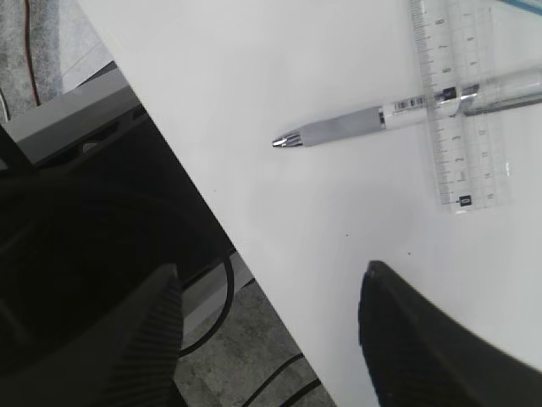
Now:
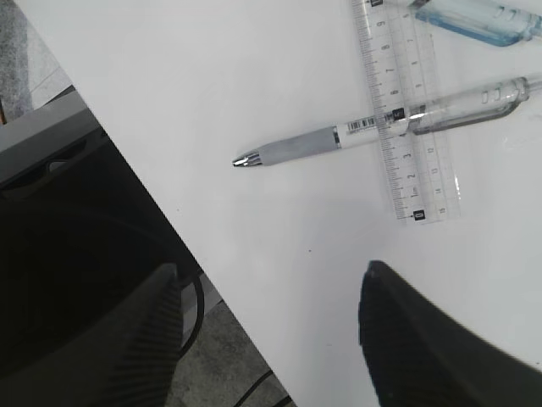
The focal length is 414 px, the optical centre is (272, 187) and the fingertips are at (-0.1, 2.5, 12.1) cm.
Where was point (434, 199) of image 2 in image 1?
[482, 184]
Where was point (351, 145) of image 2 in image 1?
[397, 126]
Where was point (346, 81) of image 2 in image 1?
[396, 58]
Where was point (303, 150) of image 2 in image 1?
[346, 131]
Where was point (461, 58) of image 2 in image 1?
[520, 35]
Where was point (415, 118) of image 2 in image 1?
[467, 98]
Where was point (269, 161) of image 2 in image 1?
[310, 142]
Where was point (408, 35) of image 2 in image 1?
[465, 9]
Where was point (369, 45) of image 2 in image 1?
[422, 19]
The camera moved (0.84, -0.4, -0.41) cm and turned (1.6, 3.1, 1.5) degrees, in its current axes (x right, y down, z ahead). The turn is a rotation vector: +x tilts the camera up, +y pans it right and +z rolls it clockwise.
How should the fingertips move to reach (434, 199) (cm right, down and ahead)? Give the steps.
Match in image 1: (482, 184)
Lens distortion: small
Corrected for the turn = (482, 184) rotated by (-1.6, -3.1, -1.5) degrees = (455, 190)
Shift in x = 455 - 434 = 21 px
Pixels from centre = 455 - 272 = 183 px
Depth = (focal length * move right - pixels from centre * move ahead) / shift = (414 * 0.84 - 183 * (-0.41)) / 21 = (347.76 - (-75.03)) / 21 = 422.79 / 21 = 20.1 cm
Right of the camera = (x - centre x) * depth / focal length = (434 - 272) * 20.1 / 414 = 7.9 cm
Down from the camera = (y - centre y) * depth / focal length = (199 - 187) * 20.1 / 414 = 0.6 cm
Offset = (right, down, depth) - fingertips = (7.9, 0.6, 20.1) - (-0.1, 2.5, 12.1) = (8.0, -1.9, 8.0) cm
If I closed now, would that point be between the fingertips? no
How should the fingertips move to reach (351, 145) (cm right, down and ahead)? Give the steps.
Match in image 1: (397, 126)
Lens distortion: small
Corrected for the turn = (397, 126) rotated by (-1.6, -3.1, -1.5) degrees = (371, 136)
Shift in x = 371 - 351 = 20 px
Pixels from centre = 371 - 272 = 99 px
Depth = (focal length * move right - pixels from centre * move ahead) / shift = (414 * 0.84 - 99 * (-0.41)) / 20 = (347.76 - (-40.59)) / 20 = 388.35 / 20 = 19.4 cm
Right of the camera = (x - centre x) * depth / focal length = (351 - 272) * 19.4 / 414 = 3.7 cm
Down from the camera = (y - centre y) * depth / focal length = (145 - 187) * 19.4 / 414 = -2.0 cm
Offset = (right, down, depth) - fingertips = (3.7, -2.0, 19.4) - (-0.1, 2.5, 12.1) = (3.8, -4.5, 7.3) cm
If I closed now, would that point be between the fingertips? no
